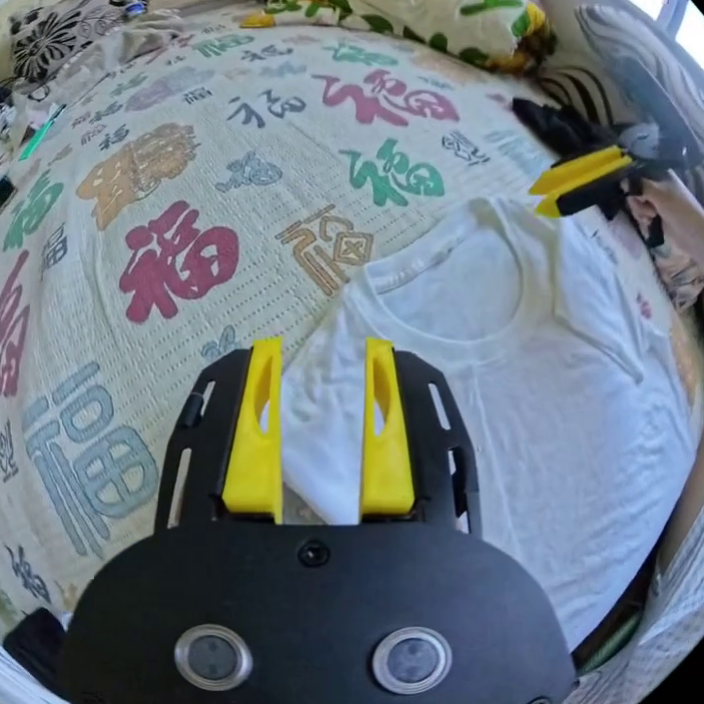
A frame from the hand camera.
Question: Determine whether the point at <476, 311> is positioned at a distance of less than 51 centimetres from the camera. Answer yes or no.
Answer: yes

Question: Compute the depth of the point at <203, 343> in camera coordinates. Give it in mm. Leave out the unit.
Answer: 239

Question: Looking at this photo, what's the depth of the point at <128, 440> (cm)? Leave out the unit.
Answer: 20.6

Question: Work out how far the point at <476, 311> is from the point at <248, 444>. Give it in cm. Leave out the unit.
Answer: 26.6

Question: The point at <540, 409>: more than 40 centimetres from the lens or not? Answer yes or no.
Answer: no

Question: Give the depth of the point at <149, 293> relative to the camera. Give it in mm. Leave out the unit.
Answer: 242

